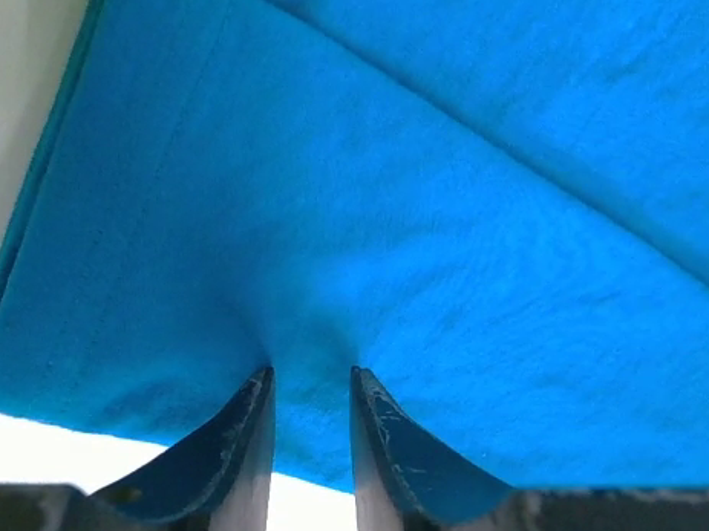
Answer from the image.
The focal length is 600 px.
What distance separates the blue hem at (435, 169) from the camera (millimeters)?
138 millimeters.
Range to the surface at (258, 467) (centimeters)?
10.7 centimeters.
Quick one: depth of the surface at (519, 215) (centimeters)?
14.9 centimeters.
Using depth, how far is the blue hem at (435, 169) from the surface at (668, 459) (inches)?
5.4 inches.
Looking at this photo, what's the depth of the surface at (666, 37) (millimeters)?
146 millimeters.
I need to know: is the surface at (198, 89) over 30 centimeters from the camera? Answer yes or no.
No.
